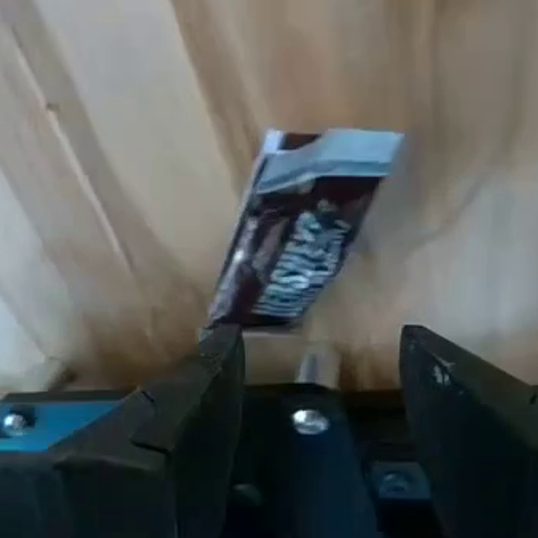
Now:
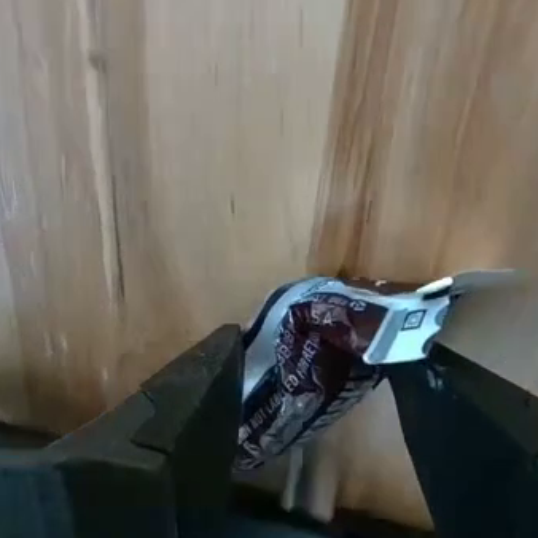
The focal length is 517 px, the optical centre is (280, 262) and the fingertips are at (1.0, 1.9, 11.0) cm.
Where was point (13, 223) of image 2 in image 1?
[49, 239]
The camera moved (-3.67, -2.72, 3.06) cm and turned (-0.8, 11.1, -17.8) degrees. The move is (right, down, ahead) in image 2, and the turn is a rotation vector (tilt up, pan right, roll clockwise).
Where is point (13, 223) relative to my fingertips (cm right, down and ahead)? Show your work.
In image 1: (49, 239)
Lens distortion: small
Corrected for the turn = (49, 239) rotated by (0.8, -11.1, 17.8) degrees = (-61, 135)
Shift in y = 135 − 223 = -88 px
Pixels from centre = 135 − 262 = -127 px
Depth = (focal length × move down − pixels from centre × move ahead) ÷ shift = (517 × (-2.72) − (-127) × 3.06) ÷ (-88) = (-1406.24 − (-388.62)) ÷ (-88) = -1017.62 ÷ (-88) = 11.6 cm
Right of the camera = (x − centre x) × depth ÷ focal length = (13 − 280) × 11.6 ÷ 517 = -6.0 cm
Down from the camera = (y − centre y) × depth ÷ focal length = (223 − 262) × 11.6 ÷ 517 = -0.9 cm
Offset = (right, down, depth) − fingertips = (-6.0, -0.9, 11.6) − (1.0, 1.9, 11.0) = (-7.0, -2.8, 0.6) cm
Between the fingers? no
